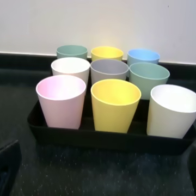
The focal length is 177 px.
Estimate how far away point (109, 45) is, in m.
0.46
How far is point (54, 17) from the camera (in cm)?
43.8
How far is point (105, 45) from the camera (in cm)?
46.5
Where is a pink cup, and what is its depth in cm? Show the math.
Location: (61, 101)
Opposite edges: (38, 99), (83, 102)
Size in pixels = sqrt((83 - 38)^2 + (102 - 99)^2) = 45 px
True size ≈ 6.7 cm
Distance = focal length * true size / size in pixels = 177 * 6.7 / 45 = 26.4 cm
